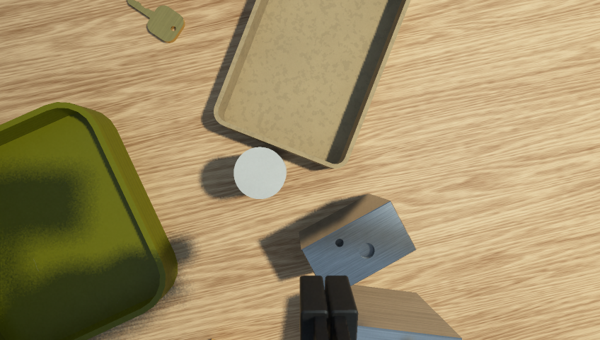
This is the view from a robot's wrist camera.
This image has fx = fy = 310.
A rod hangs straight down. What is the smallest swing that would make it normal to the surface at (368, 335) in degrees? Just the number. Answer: 0
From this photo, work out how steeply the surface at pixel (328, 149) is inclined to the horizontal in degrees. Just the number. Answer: 0
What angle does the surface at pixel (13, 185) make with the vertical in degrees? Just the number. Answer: 90
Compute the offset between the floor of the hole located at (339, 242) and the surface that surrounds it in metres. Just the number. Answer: 0.007
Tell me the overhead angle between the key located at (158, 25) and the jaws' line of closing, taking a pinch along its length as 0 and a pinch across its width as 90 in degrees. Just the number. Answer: 34
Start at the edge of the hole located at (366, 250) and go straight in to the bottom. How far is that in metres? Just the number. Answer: 0.004
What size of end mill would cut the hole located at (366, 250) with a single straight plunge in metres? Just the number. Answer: 0.010
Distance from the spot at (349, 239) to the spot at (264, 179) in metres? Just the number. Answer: 0.067
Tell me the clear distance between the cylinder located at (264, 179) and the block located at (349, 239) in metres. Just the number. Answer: 0.039
